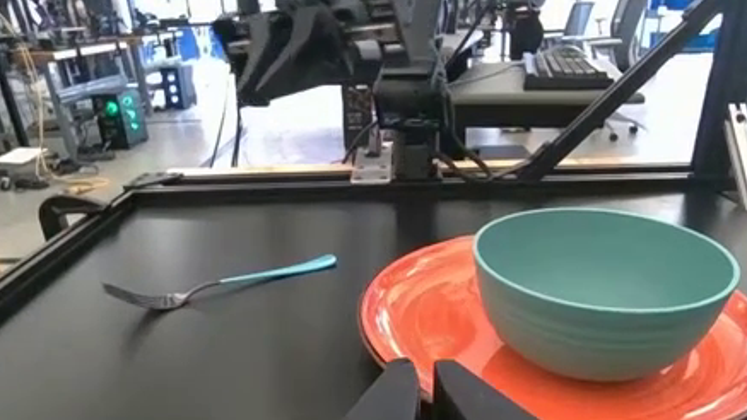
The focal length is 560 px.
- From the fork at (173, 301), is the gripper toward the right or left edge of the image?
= right
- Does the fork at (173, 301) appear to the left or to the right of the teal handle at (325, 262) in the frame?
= left
